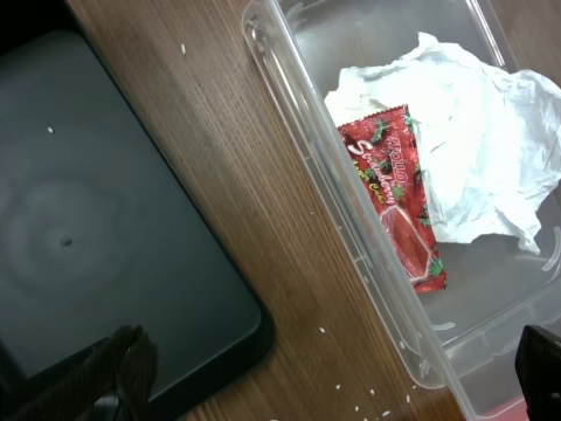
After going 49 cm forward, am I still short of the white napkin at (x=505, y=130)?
No.
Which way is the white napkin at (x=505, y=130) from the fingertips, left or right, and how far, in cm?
Roughly 13.0 cm to the right for the white napkin at (x=505, y=130).
